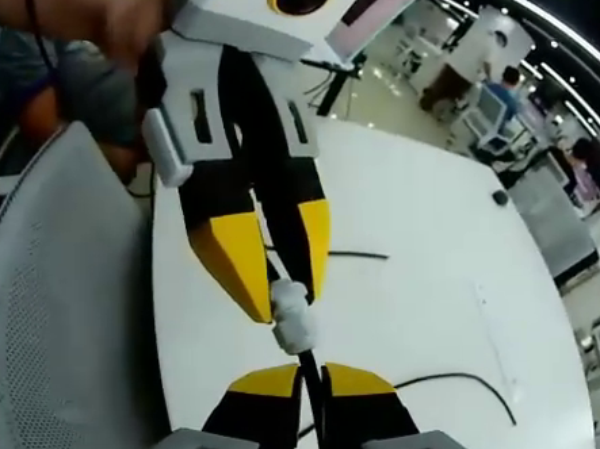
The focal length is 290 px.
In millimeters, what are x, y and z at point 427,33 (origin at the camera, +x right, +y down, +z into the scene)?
(2310, -3494, 3980)

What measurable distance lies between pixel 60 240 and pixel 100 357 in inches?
4.90

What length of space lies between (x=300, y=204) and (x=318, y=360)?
0.859 feet

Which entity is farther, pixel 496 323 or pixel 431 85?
pixel 431 85

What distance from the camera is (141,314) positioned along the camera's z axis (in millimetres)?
295

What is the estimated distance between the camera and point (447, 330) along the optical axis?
42.6cm

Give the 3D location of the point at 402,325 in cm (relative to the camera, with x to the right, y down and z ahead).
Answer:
(15.8, 15.5, 40.1)

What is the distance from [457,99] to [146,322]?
3851 mm

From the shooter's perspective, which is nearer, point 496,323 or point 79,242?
point 79,242

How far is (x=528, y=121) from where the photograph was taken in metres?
2.361

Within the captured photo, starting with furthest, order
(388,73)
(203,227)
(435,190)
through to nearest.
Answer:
(388,73)
(435,190)
(203,227)

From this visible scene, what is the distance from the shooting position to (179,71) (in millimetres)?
96

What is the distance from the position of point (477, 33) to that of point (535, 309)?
3317 mm

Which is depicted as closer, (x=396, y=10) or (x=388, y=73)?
(x=396, y=10)

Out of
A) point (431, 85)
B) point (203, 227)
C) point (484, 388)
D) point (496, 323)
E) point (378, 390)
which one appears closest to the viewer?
point (378, 390)

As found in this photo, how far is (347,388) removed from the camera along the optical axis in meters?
0.080

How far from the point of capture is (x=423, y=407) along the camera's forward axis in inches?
12.84

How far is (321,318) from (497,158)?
10.361 feet

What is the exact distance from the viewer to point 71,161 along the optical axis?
0.205 meters

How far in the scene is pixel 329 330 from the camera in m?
0.353

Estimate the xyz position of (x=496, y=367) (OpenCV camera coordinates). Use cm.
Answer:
(39.0, 28.3, 41.8)

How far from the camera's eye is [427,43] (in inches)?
128.67

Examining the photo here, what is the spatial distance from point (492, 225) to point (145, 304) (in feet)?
2.878
